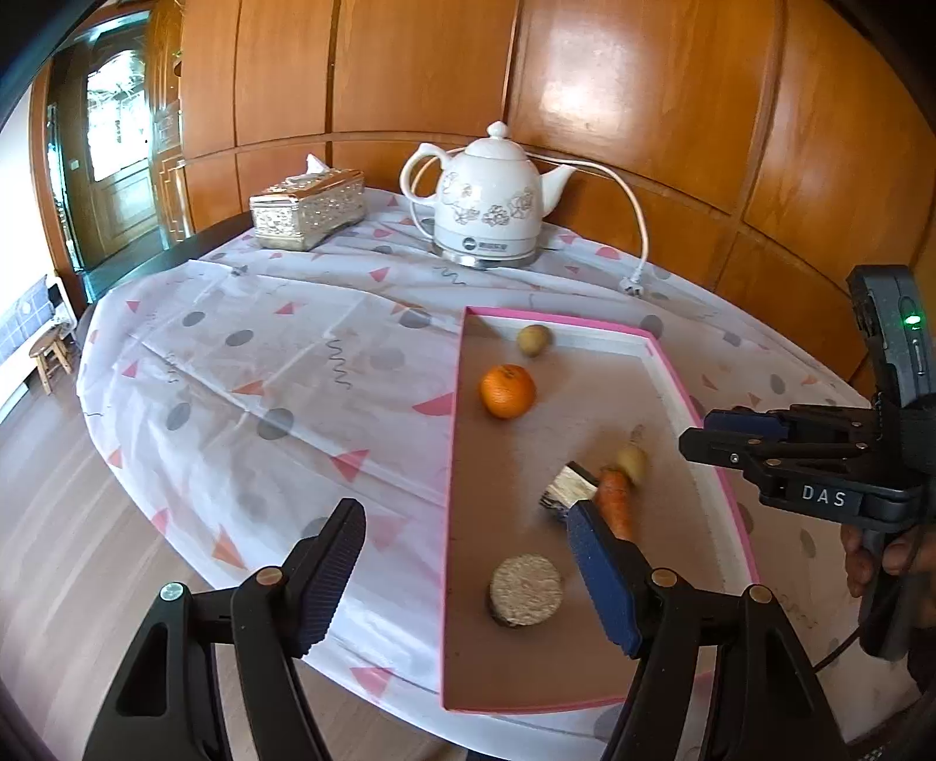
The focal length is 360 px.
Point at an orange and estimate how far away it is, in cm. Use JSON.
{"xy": [508, 389], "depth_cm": 23.9}
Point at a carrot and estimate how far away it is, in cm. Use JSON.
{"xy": [612, 497], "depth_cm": 19.9}
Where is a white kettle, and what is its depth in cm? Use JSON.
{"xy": [492, 199], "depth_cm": 38.6}
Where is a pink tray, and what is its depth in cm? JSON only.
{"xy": [606, 379], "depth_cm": 30.6}
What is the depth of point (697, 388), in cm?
32.0
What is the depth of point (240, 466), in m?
0.21
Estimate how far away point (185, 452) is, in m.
0.21
